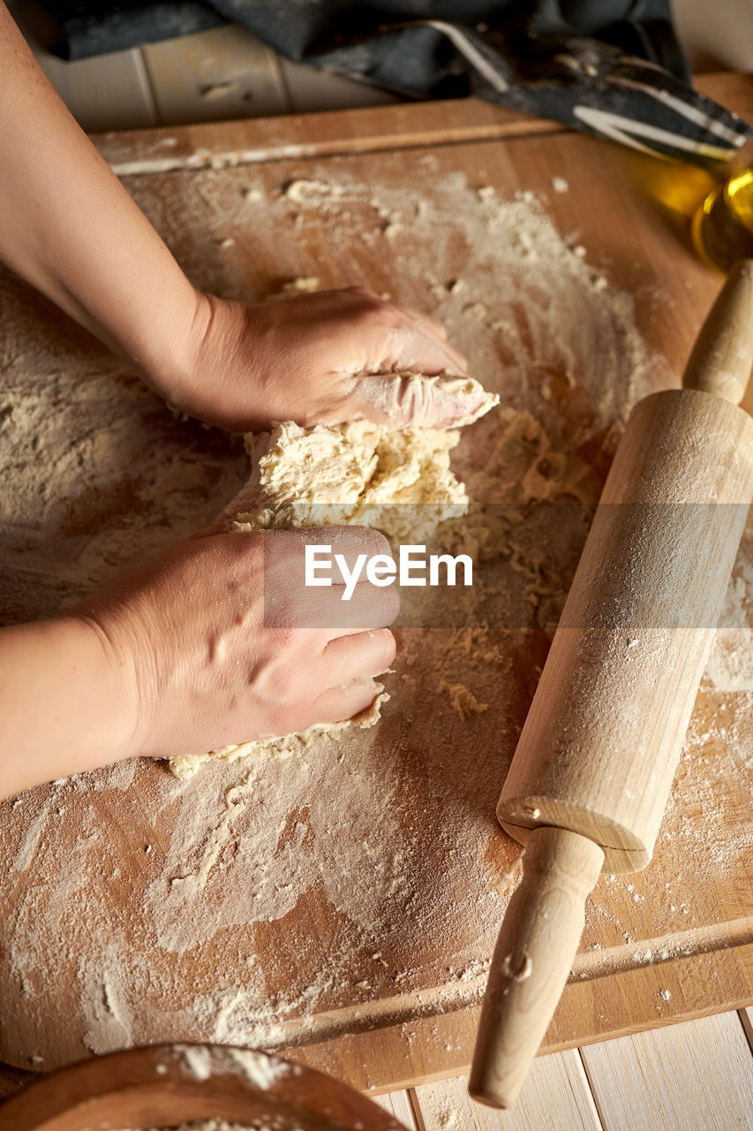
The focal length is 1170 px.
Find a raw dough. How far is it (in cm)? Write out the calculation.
Position in the image: (346, 497)
Edges: (190, 775), (424, 378)
Size in the image = √((424 - 190)² + (775 - 378)²) = 461 px
True size ≈ 22.2 cm
Depth = focal length × true size / size in the image = 1170 × 22.2 / 461 = 56.3 cm
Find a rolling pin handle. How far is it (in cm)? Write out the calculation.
Position in the image: (531, 960)
Edges: (488, 1103), (570, 834)
Size in the image = √((570 - 488)² + (1103 - 834)²) = 281 px
True size ≈ 11.2 cm
Depth = focal length × true size / size in the image = 1170 × 11.2 / 281 = 46.6 cm
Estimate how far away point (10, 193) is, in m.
0.535
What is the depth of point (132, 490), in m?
0.594
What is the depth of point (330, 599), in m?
0.529
